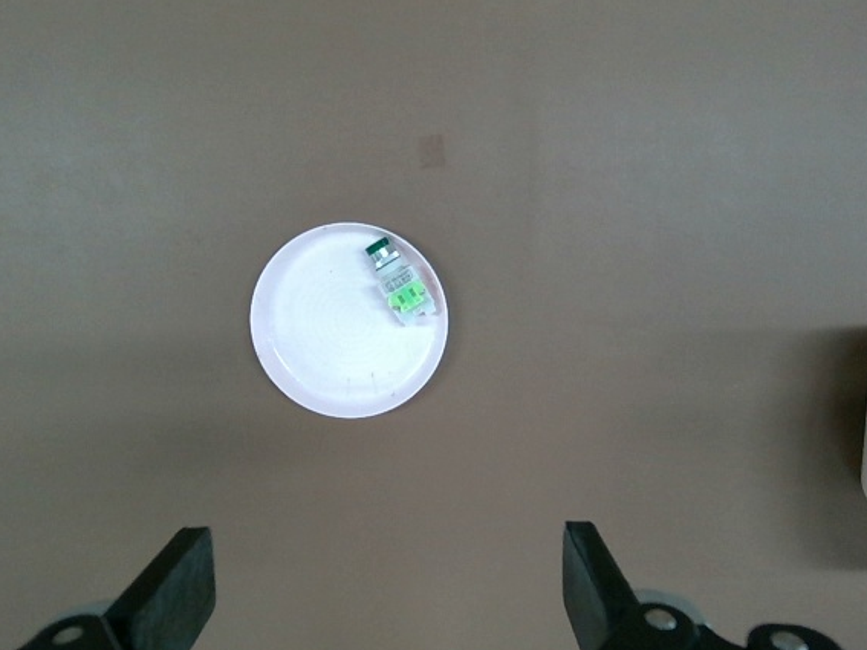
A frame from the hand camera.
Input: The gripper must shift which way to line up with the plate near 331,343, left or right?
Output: left
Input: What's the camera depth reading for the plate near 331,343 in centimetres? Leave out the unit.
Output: 57.3
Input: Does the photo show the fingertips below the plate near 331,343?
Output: yes
